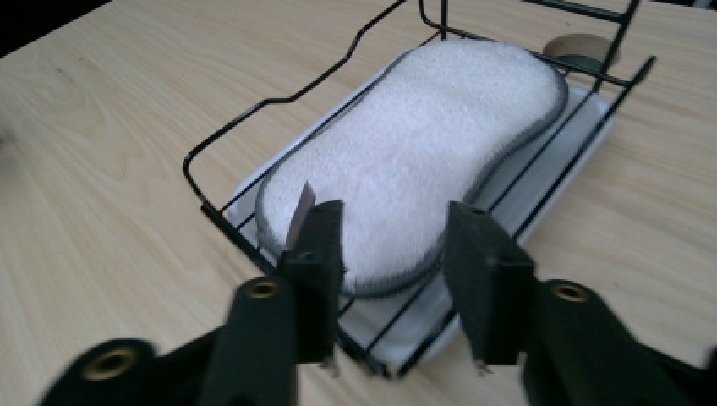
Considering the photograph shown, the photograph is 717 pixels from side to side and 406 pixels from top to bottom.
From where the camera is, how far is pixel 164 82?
1.108 feet

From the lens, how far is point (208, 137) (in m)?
0.278

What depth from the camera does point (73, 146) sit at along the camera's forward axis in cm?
30.5

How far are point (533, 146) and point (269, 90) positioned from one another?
0.204 metres

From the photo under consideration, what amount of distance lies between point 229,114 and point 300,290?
251mm

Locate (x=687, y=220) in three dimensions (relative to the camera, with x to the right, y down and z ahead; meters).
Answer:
(0.158, 0.009, 0.175)

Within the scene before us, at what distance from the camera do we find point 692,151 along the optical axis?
0.647 feet

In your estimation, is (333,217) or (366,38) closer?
(333,217)

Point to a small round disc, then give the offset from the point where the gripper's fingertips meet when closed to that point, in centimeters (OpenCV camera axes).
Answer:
[582, 49], offset (15.7, -11.9, 15.6)

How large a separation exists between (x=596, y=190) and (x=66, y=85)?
0.470m

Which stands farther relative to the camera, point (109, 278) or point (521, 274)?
point (109, 278)

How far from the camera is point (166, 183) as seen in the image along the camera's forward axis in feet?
0.842

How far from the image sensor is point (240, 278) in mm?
202

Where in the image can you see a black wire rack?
[254, 110]

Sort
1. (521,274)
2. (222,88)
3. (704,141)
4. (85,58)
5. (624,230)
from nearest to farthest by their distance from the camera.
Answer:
1. (521,274)
2. (624,230)
3. (704,141)
4. (222,88)
5. (85,58)

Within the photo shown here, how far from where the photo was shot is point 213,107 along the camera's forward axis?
0.300 m

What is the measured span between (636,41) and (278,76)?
267 millimetres

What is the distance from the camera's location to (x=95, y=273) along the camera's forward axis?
0.729 ft

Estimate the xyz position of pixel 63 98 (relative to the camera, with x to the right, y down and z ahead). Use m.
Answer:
(-0.287, -0.101, 0.355)

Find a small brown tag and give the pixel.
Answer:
(300, 212)
